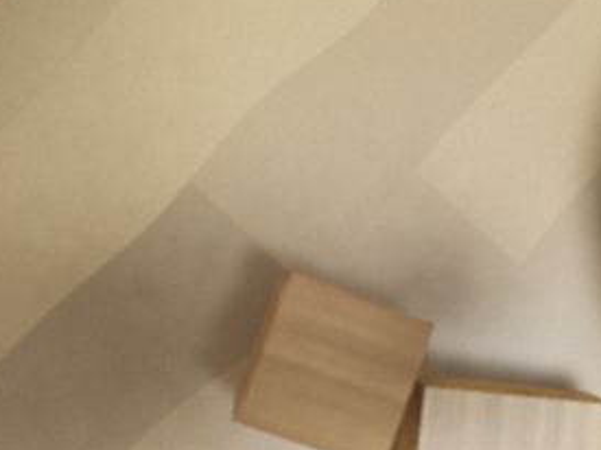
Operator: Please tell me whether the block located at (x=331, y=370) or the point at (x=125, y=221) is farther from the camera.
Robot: The point at (x=125, y=221).
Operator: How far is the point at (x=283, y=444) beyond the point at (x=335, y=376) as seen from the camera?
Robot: Approx. 0.027 m.
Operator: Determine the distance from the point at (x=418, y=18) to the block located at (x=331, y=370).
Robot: Approx. 0.080 m.
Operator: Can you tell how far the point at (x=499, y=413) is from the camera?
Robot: Approx. 0.172 m.
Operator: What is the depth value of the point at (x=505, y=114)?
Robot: Approx. 0.195 m.
